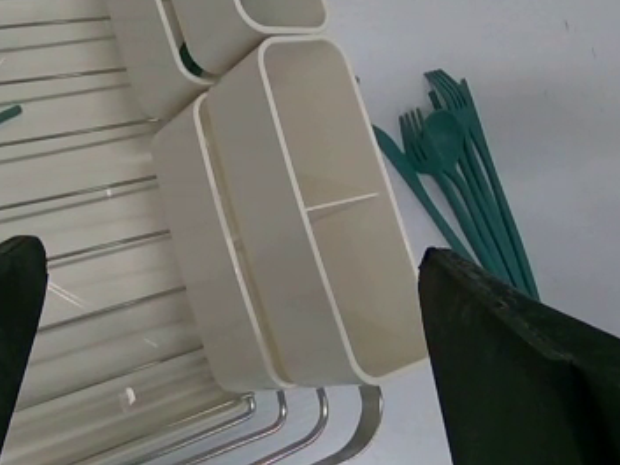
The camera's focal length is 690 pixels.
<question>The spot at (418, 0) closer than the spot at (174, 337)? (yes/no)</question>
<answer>no</answer>
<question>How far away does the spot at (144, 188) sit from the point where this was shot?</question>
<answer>15.1 in</answer>
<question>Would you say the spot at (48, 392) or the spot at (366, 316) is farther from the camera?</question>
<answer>the spot at (48, 392)</answer>
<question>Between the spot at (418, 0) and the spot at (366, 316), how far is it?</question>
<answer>13.8 in</answer>
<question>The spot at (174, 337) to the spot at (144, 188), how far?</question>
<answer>3.3 in</answer>
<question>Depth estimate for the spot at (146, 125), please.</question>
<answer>15.4 in</answer>
